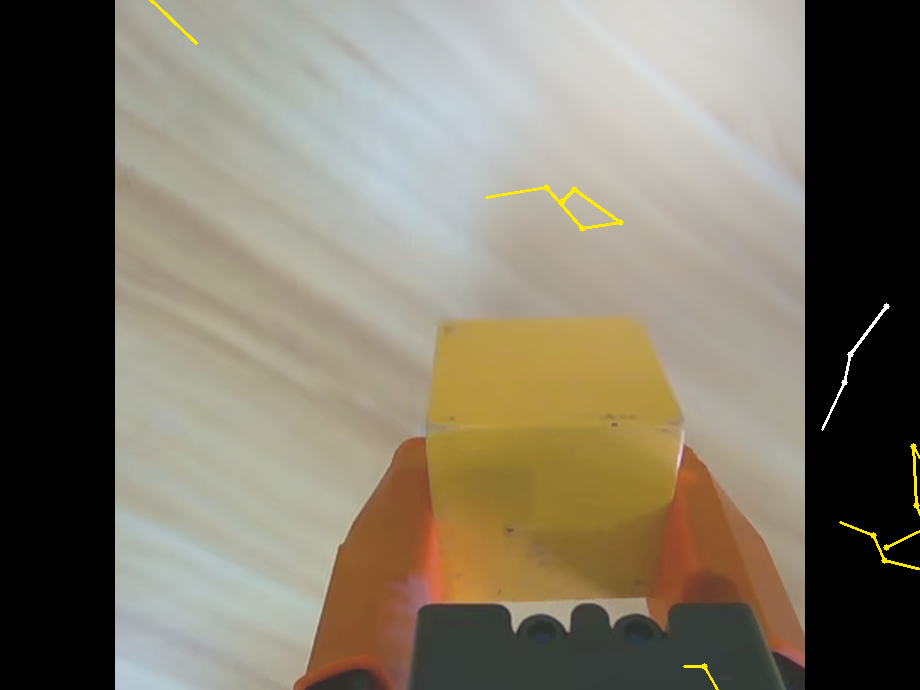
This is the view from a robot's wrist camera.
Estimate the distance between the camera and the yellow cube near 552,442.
111 millimeters
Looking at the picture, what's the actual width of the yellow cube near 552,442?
43 millimeters
